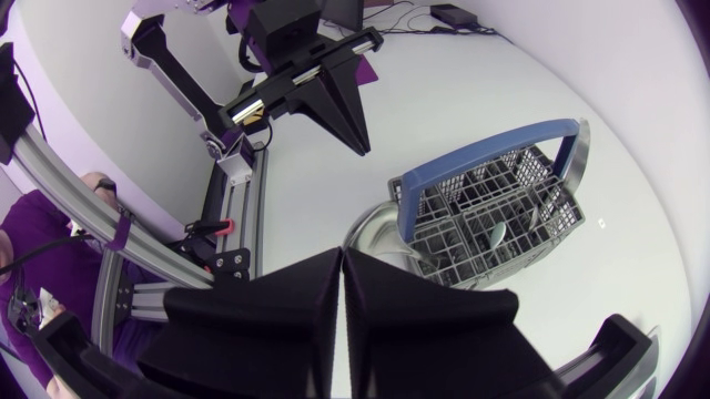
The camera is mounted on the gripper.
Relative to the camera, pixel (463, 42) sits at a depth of 72.1 cm.
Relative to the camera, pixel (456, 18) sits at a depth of 76.9 cm.
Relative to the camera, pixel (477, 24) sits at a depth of 76.2 cm.
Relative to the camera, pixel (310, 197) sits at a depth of 47.4 cm.
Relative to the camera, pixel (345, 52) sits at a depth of 19.2 cm.
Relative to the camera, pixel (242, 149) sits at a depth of 48.0 cm.
